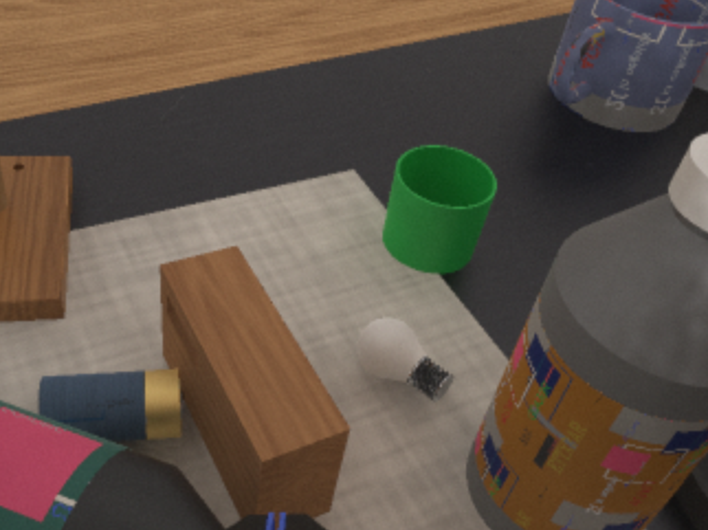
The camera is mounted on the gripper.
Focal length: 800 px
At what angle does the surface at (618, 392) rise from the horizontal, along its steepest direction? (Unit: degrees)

90°.

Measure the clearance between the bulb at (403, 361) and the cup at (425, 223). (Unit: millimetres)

53 mm.

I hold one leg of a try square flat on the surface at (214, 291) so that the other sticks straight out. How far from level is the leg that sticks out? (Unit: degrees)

90°.

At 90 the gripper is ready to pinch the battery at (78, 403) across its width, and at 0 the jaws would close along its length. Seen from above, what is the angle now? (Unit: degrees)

9°.

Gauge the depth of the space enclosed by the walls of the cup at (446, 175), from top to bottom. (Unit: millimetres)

35 mm.

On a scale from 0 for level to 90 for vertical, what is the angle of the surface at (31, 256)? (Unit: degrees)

0°.

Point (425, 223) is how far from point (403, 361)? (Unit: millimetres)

78 mm.

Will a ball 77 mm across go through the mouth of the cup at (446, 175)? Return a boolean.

False

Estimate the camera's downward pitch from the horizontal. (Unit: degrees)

43°.

